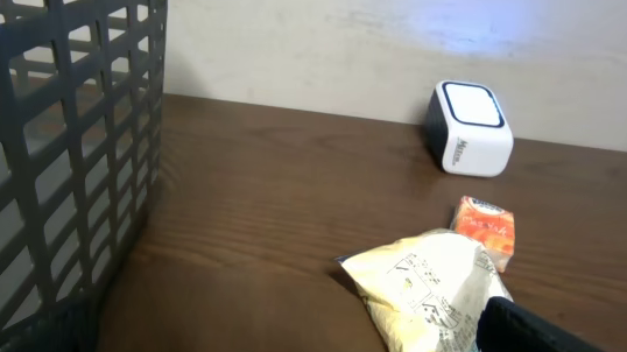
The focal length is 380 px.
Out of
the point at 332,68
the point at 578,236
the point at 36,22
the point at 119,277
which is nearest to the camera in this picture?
the point at 36,22

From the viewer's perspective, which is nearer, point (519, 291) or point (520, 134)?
point (519, 291)

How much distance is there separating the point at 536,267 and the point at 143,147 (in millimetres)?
368

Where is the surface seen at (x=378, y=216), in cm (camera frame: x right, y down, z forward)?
(6.6, 4.1, 39.2)

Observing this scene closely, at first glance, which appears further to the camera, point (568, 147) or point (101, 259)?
point (568, 147)

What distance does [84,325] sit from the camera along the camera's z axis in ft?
0.266

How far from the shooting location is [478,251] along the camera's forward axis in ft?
0.913

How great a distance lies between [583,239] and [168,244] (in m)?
0.426

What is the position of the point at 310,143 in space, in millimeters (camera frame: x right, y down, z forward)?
(-5, -42, 501)

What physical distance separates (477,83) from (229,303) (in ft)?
1.621

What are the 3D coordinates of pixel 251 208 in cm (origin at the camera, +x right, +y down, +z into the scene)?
(-6.2, 3.2, 37.0)

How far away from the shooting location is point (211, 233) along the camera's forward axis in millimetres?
330

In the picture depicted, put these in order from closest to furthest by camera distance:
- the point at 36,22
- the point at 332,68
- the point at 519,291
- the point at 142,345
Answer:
the point at 36,22
the point at 142,345
the point at 519,291
the point at 332,68

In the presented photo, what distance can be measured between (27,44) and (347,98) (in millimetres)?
491

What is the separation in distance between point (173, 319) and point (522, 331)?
23.0cm

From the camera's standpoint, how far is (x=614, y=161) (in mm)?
617

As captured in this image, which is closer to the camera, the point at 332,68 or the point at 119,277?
the point at 119,277

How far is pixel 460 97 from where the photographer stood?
511 millimetres

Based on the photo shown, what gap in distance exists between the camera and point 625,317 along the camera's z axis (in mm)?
329

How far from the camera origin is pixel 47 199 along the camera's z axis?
0.498ft

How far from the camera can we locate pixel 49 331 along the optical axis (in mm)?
69

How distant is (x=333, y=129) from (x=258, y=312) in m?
0.329

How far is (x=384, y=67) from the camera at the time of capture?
0.564 meters
